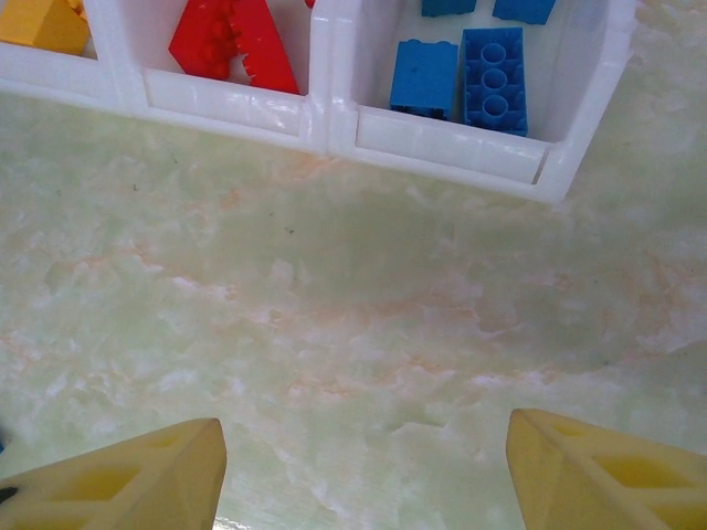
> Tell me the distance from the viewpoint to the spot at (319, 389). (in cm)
22.8 cm
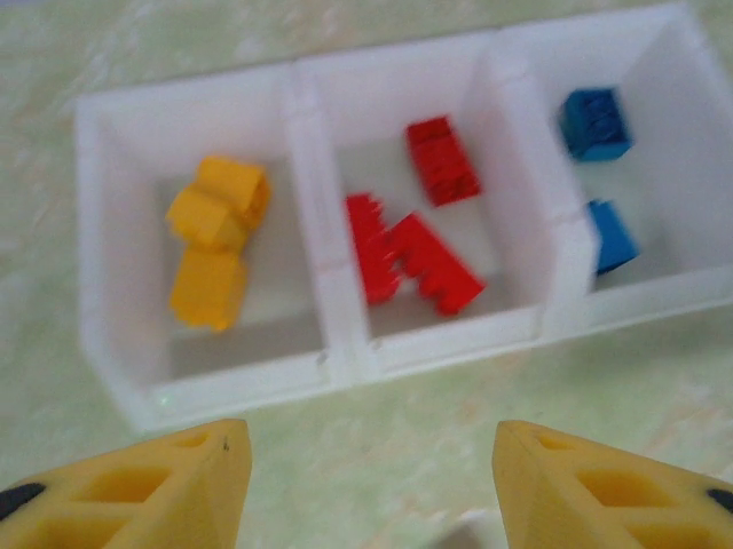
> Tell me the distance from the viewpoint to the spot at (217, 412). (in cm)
24.2 cm
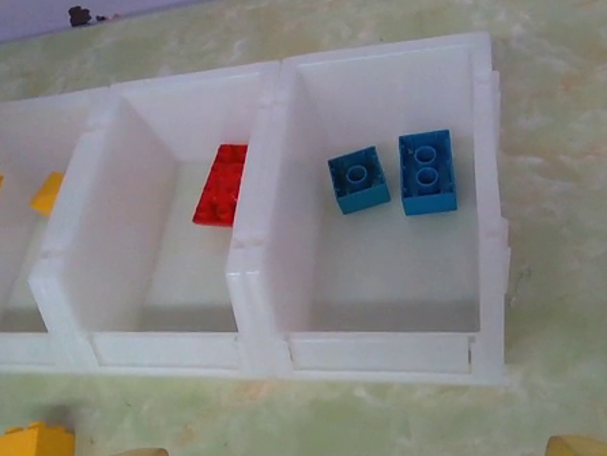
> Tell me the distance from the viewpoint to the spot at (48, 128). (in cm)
39.9 cm
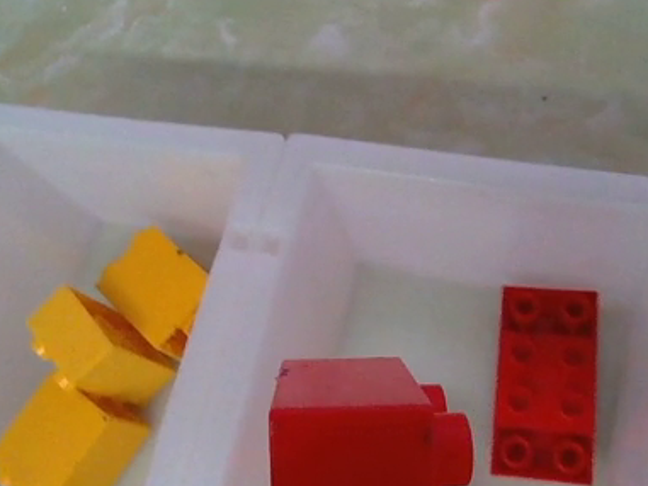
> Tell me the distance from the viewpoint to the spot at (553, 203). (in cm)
17.4 cm
